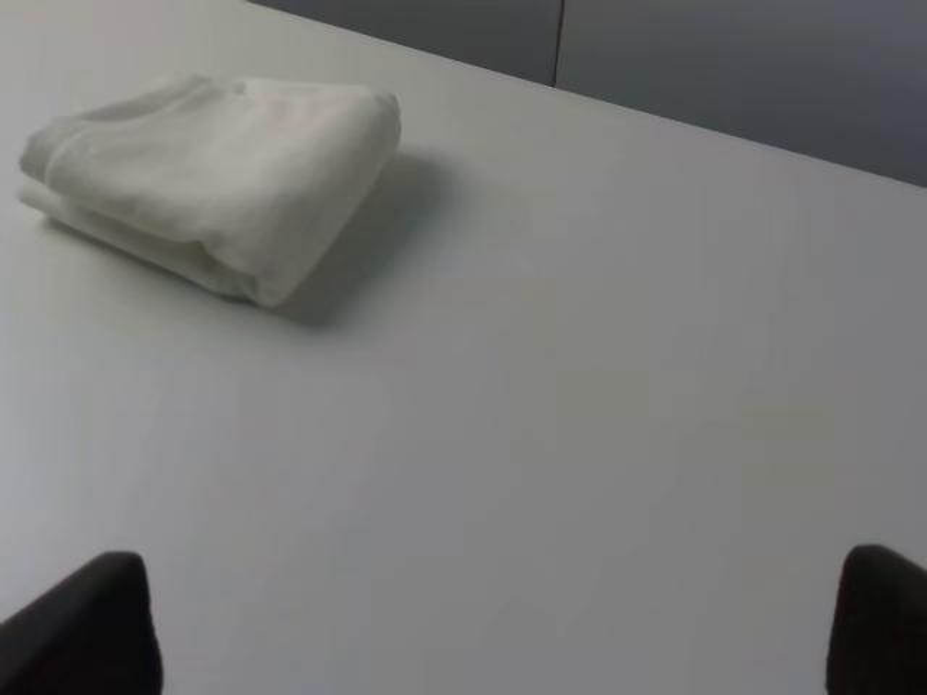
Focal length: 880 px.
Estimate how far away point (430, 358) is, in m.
0.463
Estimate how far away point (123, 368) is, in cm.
44.9
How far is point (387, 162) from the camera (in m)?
0.567
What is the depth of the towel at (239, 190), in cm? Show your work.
True size ≈ 18.7 cm
Edges: (28, 175), (360, 199)
Size in the image = √((360 − 28)² + (199 − 175)²) = 333 px
Depth = focal length × true size ÷ size in the image = 880 × 18.7 ÷ 333 = 49.4 cm
